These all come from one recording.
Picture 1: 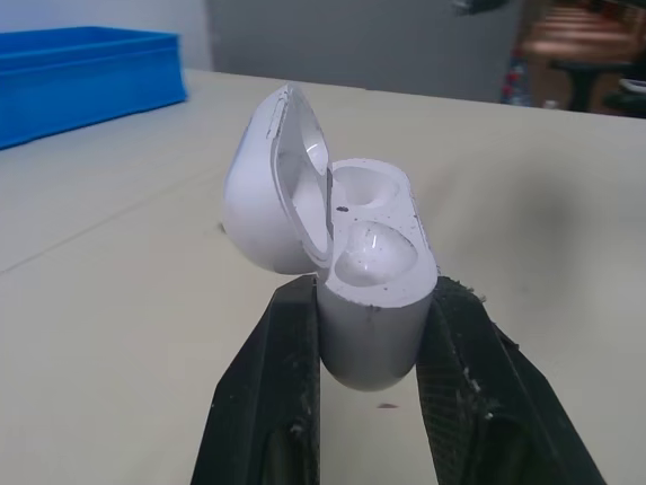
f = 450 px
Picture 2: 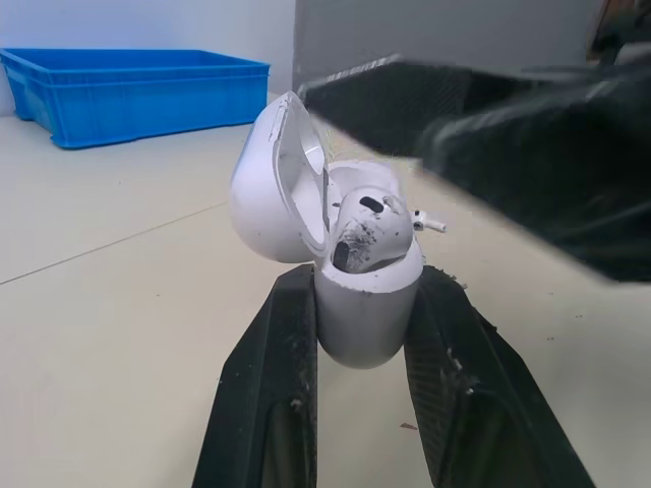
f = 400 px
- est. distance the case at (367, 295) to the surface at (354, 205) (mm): 16
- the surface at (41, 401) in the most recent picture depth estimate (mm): 160
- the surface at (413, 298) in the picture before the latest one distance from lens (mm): 72
